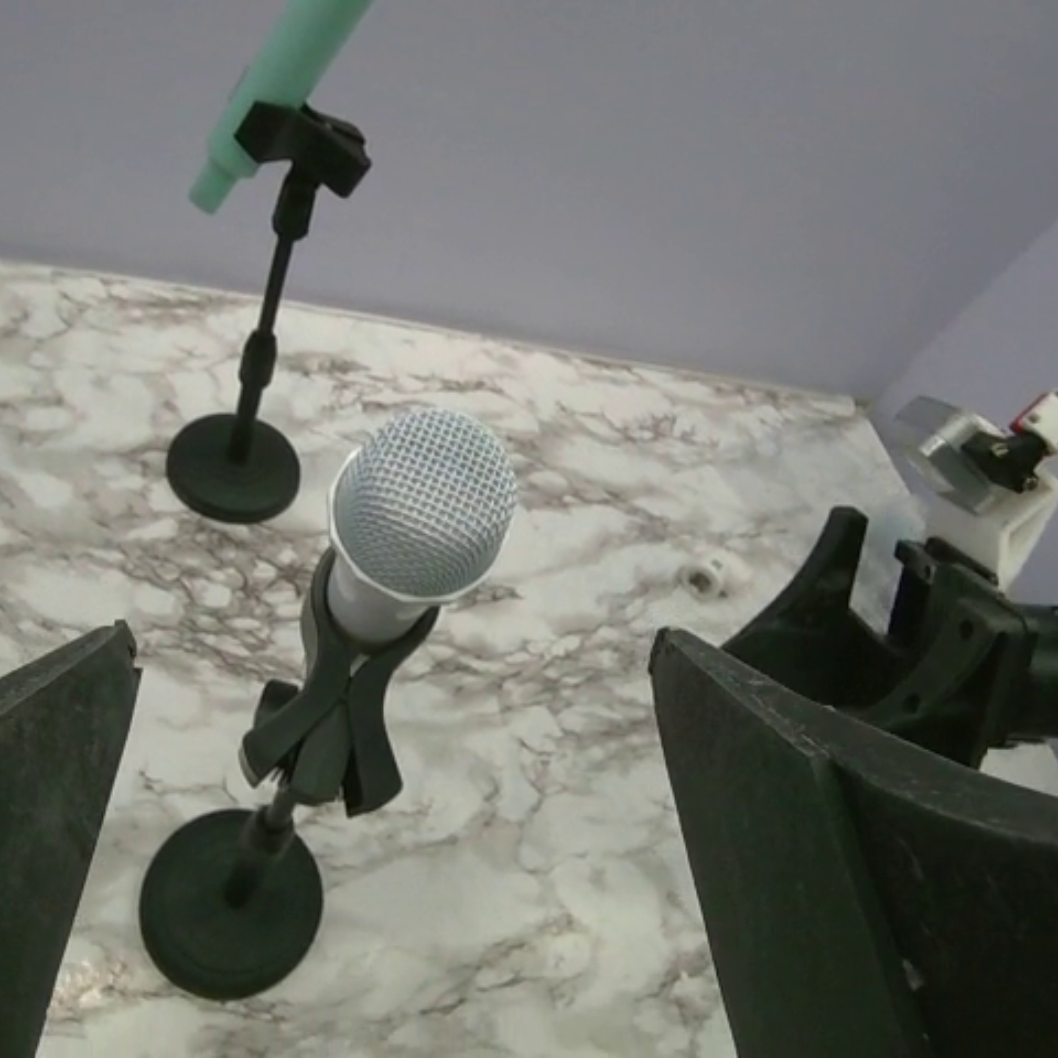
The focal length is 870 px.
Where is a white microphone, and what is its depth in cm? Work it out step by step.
Pixel: (426, 494)
Endpoints: (361, 446), (459, 596)
Size in pixels = √((459 - 361)² + (596 - 446)²) = 179 px
Physical size ≈ 4.6 cm
Depth = focal length · physical size / size in pixels = 870 · 4.6 / 179 = 22.4 cm
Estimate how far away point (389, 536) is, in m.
0.21
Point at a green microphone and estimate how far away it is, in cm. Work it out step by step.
Pixel: (294, 49)
Endpoints: (242, 76), (289, 107)
Size in pixels = √((289 - 242)² + (107 - 76)²) = 56 px
Physical size ≈ 2.8 cm
Depth = focal length · physical size / size in pixels = 870 · 2.8 / 56 = 43.5 cm
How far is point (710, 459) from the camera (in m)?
0.94
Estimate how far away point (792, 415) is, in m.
1.04
